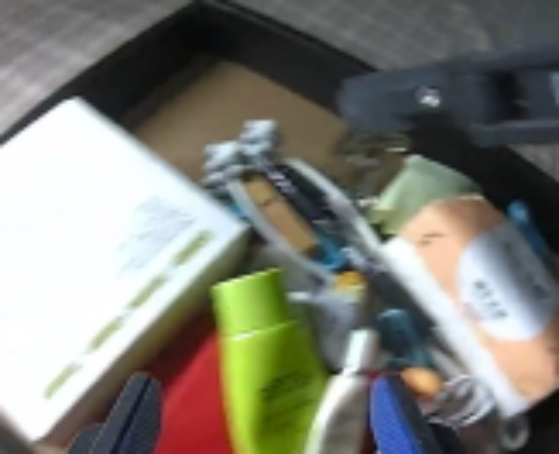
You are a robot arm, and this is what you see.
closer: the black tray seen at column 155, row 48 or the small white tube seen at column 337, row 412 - The small white tube
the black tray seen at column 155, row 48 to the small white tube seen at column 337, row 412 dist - 11 in
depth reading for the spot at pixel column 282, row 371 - 7 in
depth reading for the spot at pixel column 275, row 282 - 7 in
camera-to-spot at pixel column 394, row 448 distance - 4 in
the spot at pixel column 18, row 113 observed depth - 12 in
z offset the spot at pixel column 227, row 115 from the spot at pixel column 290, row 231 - 4 in
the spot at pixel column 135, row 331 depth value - 7 in
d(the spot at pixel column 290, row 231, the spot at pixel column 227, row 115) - 5 in
